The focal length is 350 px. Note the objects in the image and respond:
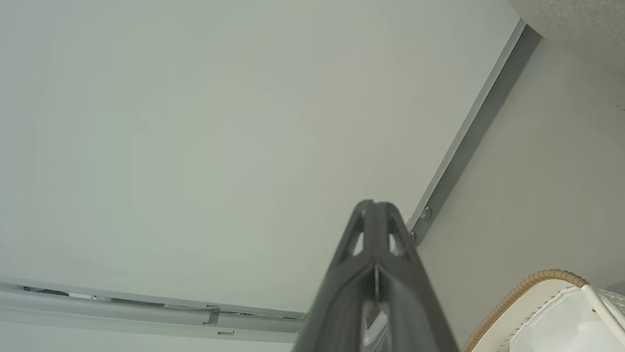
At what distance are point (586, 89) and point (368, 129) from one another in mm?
399

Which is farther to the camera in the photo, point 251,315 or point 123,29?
point 251,315

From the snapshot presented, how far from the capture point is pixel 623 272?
1.321 feet

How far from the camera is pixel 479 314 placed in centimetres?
64.7

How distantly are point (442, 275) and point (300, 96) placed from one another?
52.3 cm

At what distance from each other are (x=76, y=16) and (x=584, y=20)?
27.57 inches

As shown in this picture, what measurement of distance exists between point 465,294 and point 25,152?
0.91 meters

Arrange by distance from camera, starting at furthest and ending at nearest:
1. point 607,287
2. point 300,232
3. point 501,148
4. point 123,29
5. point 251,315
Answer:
point 251,315 > point 300,232 > point 501,148 > point 123,29 > point 607,287

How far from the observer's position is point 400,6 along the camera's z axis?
0.61 metres

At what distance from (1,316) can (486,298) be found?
3.252ft

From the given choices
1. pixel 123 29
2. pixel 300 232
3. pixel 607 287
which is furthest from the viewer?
pixel 300 232

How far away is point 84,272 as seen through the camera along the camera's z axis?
0.89m

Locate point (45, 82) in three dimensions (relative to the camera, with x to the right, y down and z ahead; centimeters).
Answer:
(-45.3, -15.9, 65.4)

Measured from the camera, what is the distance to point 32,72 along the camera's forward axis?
64.5 centimetres

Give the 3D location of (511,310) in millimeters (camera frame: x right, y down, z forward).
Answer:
(257, 175, 417)

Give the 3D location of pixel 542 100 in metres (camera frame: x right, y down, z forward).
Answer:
(0.440, -0.145, 0.613)

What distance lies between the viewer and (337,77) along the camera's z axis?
0.67 meters

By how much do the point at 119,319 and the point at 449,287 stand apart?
761 mm

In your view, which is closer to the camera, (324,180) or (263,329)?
(324,180)

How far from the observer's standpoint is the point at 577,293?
0.37m

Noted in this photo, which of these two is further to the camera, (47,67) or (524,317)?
(47,67)

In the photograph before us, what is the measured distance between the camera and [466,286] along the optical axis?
0.70 meters

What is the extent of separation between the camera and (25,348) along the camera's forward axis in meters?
0.74
